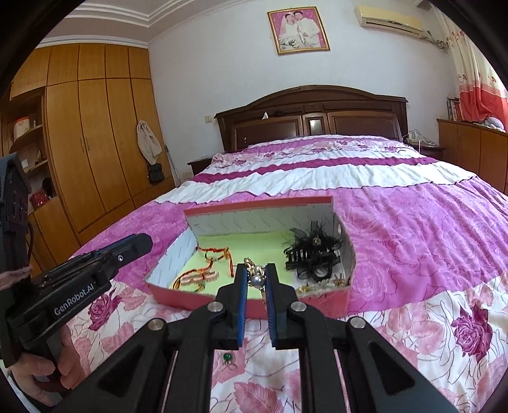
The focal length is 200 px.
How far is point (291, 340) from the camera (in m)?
0.062
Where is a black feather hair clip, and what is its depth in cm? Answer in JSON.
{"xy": [313, 254], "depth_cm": 24.8}
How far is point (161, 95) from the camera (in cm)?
193.2
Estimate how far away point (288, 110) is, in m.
1.681
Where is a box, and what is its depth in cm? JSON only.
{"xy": [267, 220], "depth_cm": 32.6}
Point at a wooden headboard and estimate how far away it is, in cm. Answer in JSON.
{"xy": [313, 109], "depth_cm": 160.9}
